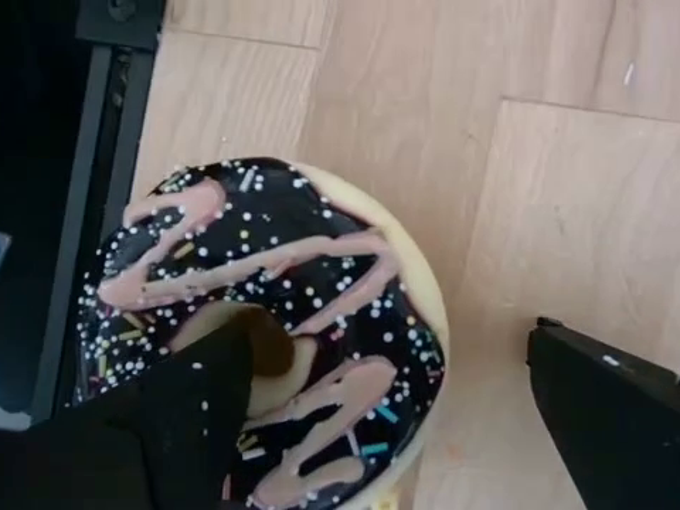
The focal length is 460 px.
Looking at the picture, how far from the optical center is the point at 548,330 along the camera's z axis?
93 mm

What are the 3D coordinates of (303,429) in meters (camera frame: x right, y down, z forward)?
(-0.007, 0.035, 0.091)

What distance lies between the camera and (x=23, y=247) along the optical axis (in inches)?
5.36

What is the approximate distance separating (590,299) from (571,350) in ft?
0.102

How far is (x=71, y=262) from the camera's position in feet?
0.436

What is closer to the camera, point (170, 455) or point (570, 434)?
point (170, 455)

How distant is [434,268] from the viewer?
115 millimetres

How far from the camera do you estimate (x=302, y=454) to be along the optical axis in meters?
0.090

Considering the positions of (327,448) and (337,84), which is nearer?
(327,448)

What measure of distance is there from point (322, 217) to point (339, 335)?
0.077ft

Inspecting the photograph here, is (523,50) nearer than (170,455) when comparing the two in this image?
No

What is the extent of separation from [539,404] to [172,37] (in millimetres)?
130

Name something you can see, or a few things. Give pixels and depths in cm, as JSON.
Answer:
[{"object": "brown donut", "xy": [315, 306], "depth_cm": 9.0}, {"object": "black frame rail", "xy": [82, 242], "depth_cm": 13.2}]

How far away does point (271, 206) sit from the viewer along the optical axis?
92 millimetres

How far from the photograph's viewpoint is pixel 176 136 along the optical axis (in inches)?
4.95

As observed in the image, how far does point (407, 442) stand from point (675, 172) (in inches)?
3.44

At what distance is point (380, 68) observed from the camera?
0.380 ft

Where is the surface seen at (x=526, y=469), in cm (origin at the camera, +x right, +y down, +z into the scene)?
(4.6, 5.3, 11.2)
